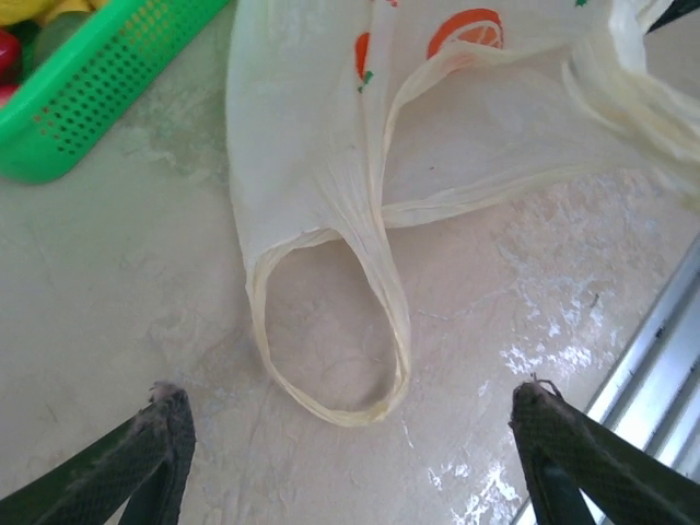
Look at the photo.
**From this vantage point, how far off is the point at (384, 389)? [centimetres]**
28 centimetres

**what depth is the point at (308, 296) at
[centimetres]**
30 centimetres

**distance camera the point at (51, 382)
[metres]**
0.28 metres

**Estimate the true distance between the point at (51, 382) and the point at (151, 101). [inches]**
9 inches

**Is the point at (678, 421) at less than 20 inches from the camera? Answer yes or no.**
yes

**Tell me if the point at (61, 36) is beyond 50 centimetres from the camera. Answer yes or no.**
no

